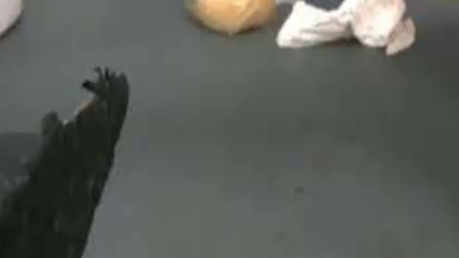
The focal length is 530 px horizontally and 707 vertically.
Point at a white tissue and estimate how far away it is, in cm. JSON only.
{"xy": [374, 14], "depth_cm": 46.5}
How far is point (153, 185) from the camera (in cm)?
33.8
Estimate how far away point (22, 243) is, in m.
0.082
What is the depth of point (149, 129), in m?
0.385
